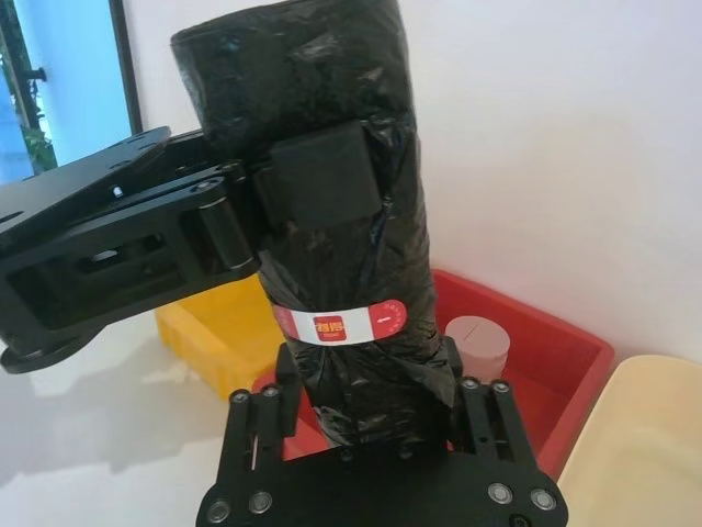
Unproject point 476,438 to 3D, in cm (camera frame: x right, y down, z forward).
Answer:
(3.7, 5.2, 12.7)

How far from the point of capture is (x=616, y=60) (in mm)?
299

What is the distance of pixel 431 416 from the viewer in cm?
13.5

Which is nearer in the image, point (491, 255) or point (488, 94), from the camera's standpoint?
point (488, 94)

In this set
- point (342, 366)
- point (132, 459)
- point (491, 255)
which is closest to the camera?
point (342, 366)

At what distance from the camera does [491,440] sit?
0.421 ft

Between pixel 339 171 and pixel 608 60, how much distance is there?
310mm

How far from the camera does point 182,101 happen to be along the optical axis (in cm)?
70.1

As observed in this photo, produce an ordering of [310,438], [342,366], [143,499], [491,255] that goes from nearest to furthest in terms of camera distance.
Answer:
[342,366] < [310,438] < [143,499] < [491,255]

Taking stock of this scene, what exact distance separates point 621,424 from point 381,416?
319 mm

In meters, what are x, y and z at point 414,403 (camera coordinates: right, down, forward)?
(0.019, 0.042, 0.130)

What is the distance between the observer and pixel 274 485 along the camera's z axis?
4.19 inches

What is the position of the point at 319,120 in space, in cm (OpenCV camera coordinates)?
(-0.7, -2.9, 8.7)

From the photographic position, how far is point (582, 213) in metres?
0.349

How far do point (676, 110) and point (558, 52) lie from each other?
0.296 ft

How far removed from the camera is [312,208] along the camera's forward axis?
9.0 cm

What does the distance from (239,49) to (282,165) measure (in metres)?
0.023

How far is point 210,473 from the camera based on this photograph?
0.311 meters

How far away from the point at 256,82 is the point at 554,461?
0.261 meters

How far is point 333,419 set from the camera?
134 mm

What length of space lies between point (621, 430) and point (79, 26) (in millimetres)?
1147

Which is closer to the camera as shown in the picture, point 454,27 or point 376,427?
point 376,427

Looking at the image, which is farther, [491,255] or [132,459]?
[491,255]
